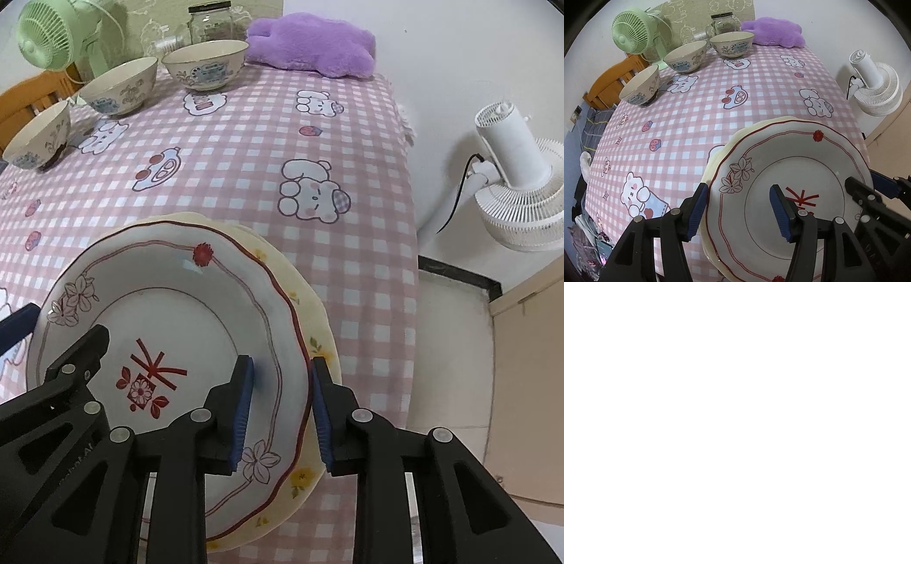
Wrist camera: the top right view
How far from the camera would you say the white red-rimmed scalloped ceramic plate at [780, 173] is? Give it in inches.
5.2 inches.
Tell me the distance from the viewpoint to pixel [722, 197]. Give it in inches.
4.2 inches.
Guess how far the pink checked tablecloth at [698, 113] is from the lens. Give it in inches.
9.0 inches.
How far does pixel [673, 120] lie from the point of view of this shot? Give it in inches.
9.0 inches.
